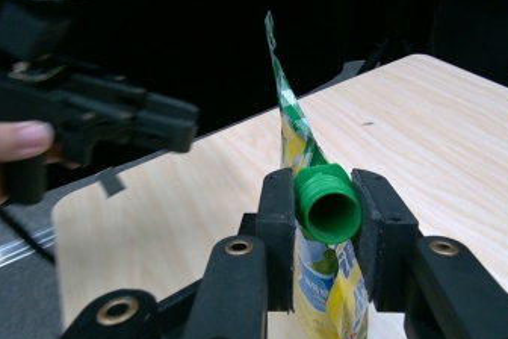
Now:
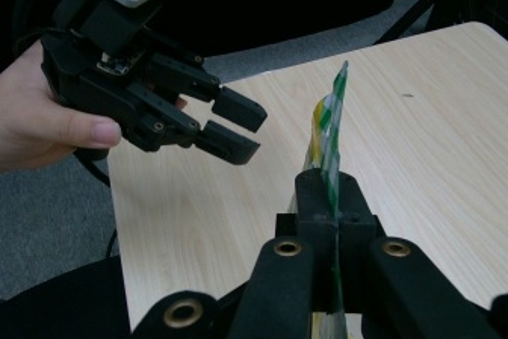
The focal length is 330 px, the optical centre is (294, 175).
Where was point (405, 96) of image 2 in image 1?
[366, 124]
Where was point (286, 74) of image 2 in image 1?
[244, 128]
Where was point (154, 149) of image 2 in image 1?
moved
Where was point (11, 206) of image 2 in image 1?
out of view
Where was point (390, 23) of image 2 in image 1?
hidden
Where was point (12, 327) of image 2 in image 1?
out of view
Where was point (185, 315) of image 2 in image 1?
on the gripper
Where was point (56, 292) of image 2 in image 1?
out of view
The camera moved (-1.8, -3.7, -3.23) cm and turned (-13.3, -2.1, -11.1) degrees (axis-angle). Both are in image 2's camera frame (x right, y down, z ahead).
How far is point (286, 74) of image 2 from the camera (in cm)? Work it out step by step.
In image 1: (244, 128)
Lens distortion: small
With the camera's turn undone = (244, 128) rotated by (13.3, 2.1, 11.1) degrees = (272, 38)
Disparity in y = 38 − 74 = -36 px
Pixels from centre = 38 − 175 = -137 px
Depth = (focal length × move down − pixels from centre × move ahead) ÷ disparity = (330 × (-3.7) − (-137) × (-3.23)) ÷ (-36) = (-1221 − 442.51) ÷ (-36) = -1663.51 ÷ (-36) = 46.2 cm
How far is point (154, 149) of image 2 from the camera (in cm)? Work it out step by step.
In image 1: it moved, so can't triangulate
Depth ≈ 20.5 cm
